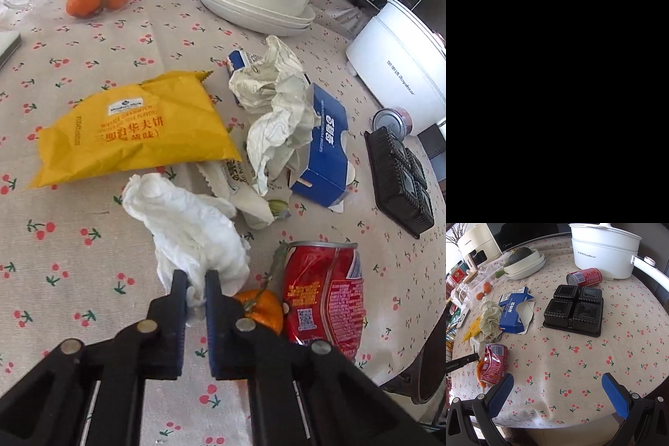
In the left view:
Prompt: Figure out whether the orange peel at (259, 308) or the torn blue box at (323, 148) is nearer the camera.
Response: Looks like the orange peel.

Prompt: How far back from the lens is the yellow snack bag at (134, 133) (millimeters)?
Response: I'd say 125 millimeters.

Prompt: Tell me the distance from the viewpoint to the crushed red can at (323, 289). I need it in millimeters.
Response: Maybe 141 millimeters.

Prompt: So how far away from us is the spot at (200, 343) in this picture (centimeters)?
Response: It's about 13.4 centimeters away.

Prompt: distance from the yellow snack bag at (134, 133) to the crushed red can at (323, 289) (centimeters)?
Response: roughly 14.6 centimeters

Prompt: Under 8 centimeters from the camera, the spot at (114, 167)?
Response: no

